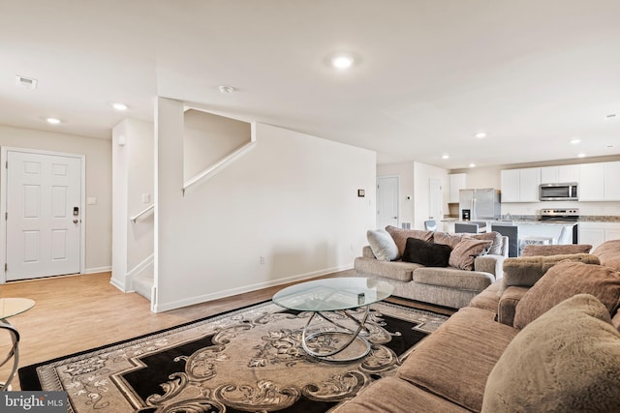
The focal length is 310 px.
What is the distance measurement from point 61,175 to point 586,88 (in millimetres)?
7527

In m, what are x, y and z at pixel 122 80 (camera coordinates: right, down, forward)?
(-1.88, -1.27, 3.07)

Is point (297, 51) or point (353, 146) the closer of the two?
point (297, 51)

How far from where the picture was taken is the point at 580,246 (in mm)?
2762

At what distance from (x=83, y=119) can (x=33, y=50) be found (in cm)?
229

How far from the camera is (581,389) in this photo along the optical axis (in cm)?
67

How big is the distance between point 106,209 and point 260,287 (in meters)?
3.52

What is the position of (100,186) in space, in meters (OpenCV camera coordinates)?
(-3.91, -0.38, 5.69)

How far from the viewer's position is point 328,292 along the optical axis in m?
2.75

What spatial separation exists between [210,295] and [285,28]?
322 cm

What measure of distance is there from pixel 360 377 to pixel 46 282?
5.31m

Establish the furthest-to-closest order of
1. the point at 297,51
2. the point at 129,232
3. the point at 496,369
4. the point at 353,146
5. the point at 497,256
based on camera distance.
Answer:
the point at 353,146
the point at 129,232
the point at 497,256
the point at 297,51
the point at 496,369

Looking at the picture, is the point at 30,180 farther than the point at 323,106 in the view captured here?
Yes

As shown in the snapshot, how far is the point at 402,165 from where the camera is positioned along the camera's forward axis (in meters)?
8.21

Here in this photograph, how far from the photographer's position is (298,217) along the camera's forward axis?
5062 mm

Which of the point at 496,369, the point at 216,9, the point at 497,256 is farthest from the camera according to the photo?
the point at 497,256

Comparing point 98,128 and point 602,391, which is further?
point 98,128

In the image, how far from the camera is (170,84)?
124 inches

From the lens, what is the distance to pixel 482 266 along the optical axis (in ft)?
11.6

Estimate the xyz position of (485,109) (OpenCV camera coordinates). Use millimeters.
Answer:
(2237, -1233, 3883)

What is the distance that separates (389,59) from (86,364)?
3.44 meters

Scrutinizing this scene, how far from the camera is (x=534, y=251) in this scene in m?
2.98

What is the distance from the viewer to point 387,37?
2256mm
